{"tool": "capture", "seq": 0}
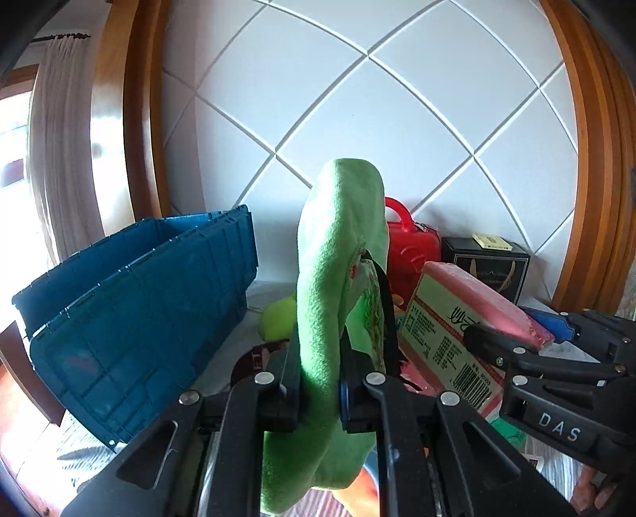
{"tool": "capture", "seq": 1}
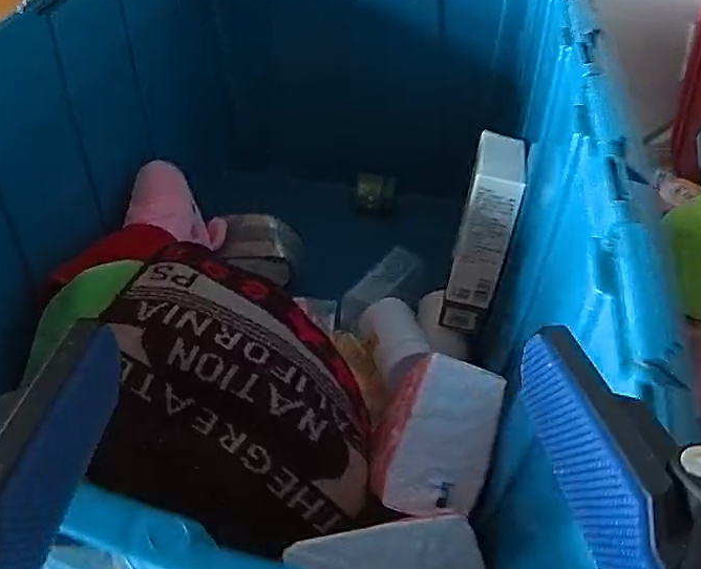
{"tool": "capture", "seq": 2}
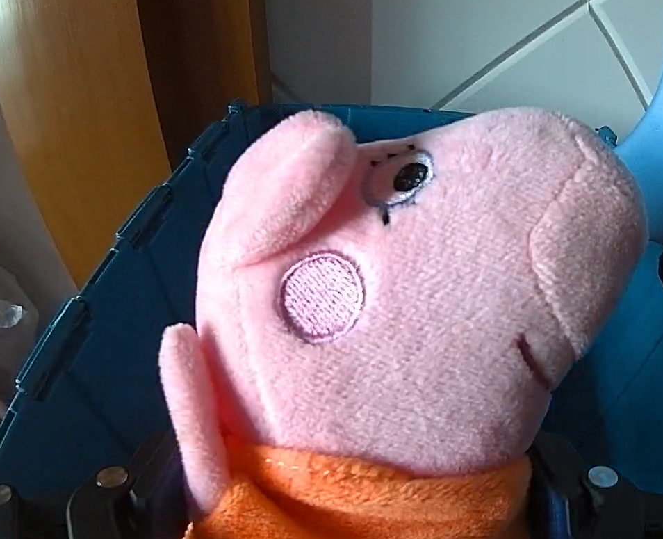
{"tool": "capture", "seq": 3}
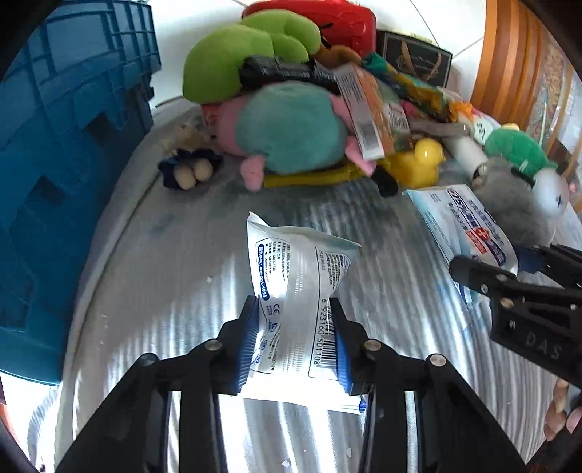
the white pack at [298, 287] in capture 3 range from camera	4 in.
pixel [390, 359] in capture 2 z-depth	3 in.
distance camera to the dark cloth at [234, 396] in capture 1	14 in.
